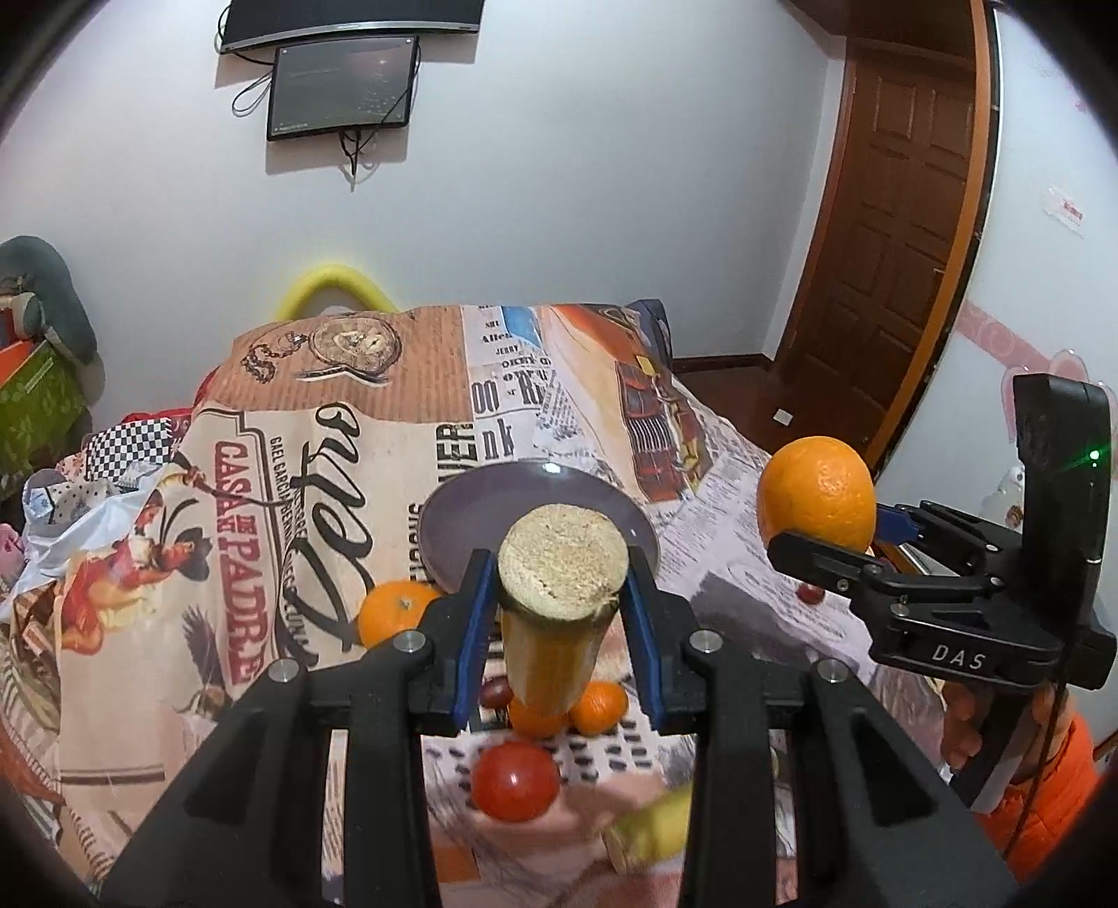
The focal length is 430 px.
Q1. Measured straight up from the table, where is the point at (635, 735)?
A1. Roughly 0.000 metres

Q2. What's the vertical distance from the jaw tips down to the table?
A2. Roughly 0.162 metres

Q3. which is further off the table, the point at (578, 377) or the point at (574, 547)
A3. The point at (574, 547)

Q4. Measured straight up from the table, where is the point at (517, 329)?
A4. Roughly 0.035 metres

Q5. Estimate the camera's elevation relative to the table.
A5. Roughly 0.268 metres

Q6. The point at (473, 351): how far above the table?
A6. Roughly 0.015 metres

